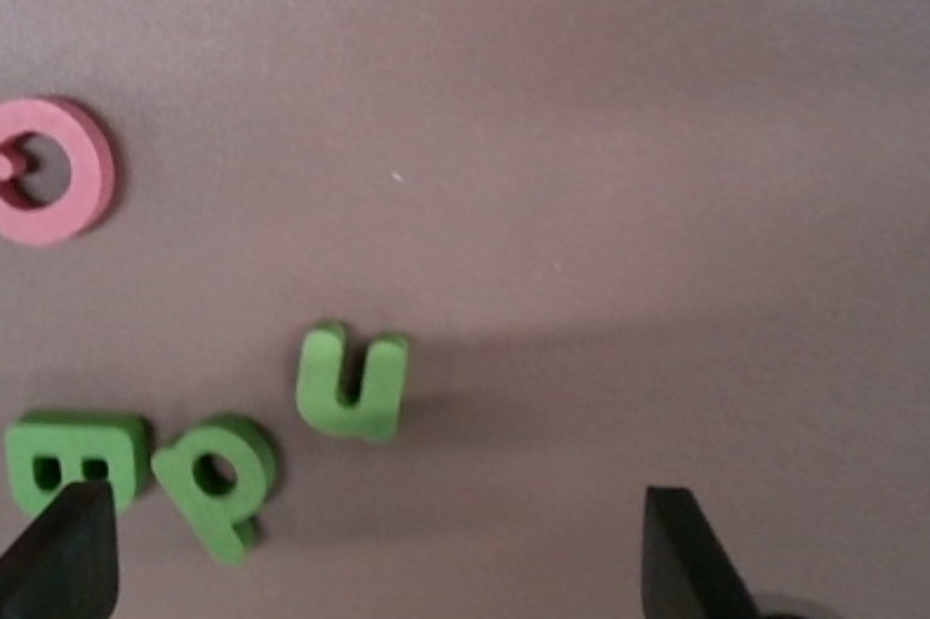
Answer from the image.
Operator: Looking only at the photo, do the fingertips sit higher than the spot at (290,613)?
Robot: Yes.
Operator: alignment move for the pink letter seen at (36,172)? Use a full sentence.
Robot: Lining the jaws up with the pink letter seen at (36,172) requires a translation of 81 millimeters left and 63 millimeters up.
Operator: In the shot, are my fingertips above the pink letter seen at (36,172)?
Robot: No.
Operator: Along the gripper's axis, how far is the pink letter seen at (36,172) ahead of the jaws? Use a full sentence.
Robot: The axial distance from the jaws to the pink letter seen at (36,172) is 50 millimeters.
